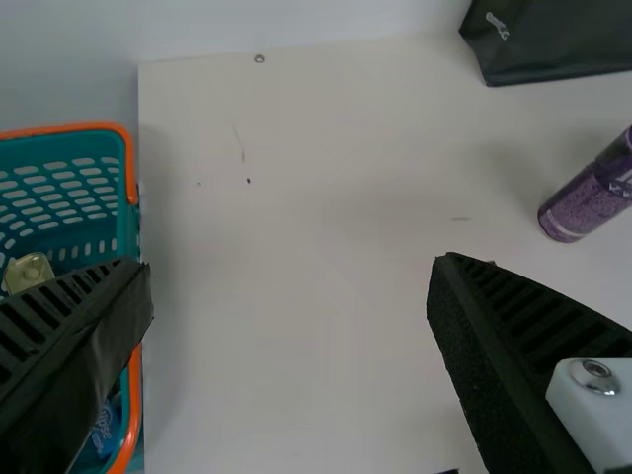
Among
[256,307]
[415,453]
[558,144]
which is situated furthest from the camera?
[558,144]

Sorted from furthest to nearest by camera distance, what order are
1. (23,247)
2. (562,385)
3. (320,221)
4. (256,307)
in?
1. (23,247)
2. (320,221)
3. (256,307)
4. (562,385)

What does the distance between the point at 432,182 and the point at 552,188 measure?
15.3 cm

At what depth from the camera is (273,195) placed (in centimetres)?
45.8

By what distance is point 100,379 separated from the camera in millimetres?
86

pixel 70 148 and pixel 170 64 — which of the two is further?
pixel 170 64

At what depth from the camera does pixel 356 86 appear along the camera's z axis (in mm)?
538

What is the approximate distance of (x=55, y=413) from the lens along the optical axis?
7.1 centimetres

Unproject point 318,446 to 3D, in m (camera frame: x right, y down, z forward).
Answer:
(0.002, 0.195, 0.346)

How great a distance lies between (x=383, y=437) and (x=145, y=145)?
42.7cm

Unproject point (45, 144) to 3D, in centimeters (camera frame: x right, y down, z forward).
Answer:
(-31.2, -10.0, 44.0)

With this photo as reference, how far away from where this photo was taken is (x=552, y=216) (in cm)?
42.8

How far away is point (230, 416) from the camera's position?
35.5 centimetres

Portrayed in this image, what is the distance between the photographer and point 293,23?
0.535 metres

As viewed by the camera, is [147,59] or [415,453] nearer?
[415,453]

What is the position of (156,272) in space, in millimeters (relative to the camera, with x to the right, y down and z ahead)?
(-171, 44, 412)

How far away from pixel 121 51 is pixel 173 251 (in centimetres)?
30.2

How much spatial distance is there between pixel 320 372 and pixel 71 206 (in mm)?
417

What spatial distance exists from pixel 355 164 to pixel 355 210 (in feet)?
0.216

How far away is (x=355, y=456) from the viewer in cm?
34.4

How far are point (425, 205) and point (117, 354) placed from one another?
1.349ft

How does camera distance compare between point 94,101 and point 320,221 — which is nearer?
point 320,221

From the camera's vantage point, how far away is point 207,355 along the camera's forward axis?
1.236ft
